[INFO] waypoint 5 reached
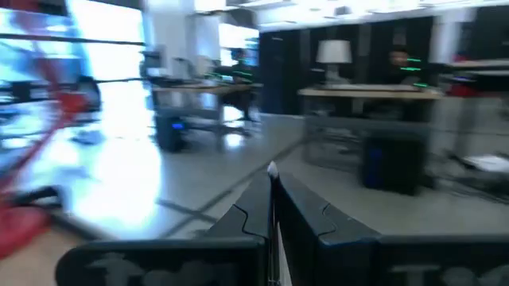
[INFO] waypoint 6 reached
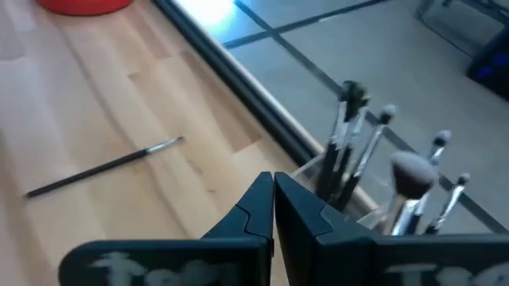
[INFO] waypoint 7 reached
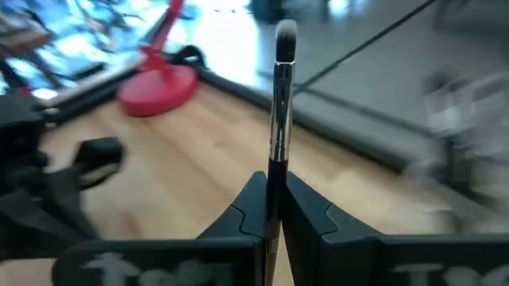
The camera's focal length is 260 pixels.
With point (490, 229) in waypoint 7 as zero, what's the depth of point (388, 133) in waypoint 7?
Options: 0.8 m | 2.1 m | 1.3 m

1.3 m

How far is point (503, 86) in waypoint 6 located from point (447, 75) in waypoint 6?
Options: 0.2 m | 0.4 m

0.4 m

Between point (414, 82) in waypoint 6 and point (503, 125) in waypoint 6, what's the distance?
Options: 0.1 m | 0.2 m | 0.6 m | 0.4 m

0.6 m

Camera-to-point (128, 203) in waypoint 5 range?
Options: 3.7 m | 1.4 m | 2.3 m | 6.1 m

2.3 m

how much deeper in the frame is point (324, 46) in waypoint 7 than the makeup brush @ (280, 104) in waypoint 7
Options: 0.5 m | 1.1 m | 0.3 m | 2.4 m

2.4 m

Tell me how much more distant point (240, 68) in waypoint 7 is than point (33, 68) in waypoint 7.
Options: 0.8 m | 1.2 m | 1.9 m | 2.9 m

1.2 m

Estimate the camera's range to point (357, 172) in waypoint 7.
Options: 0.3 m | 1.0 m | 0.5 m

0.3 m

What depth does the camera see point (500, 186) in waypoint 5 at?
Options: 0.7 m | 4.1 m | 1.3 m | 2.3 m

2.3 m

